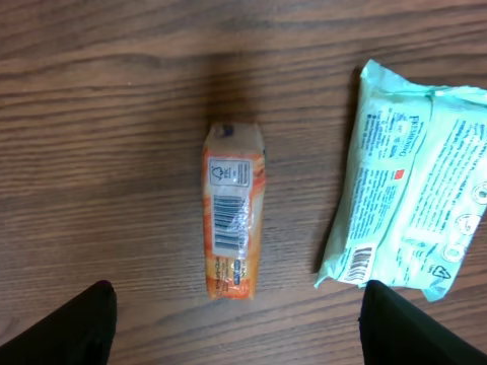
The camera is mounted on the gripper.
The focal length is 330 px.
Query: Would a leftward move of the gripper carry it toward the teal pack?
a: No
b: Yes
Result: a
Query: Which horizontal direction does the teal pack take toward the tan PanTree snack pouch in this image, right or left?
a: left
b: right
Result: a
Query: If the gripper has to get away from the tan PanTree snack pouch, which way should it move vertically in the image, down or up?
a: up
b: down
Result: b
Query: Gripper should avoid the teal pack. Up or down in the image?
a: up
b: down
Result: b
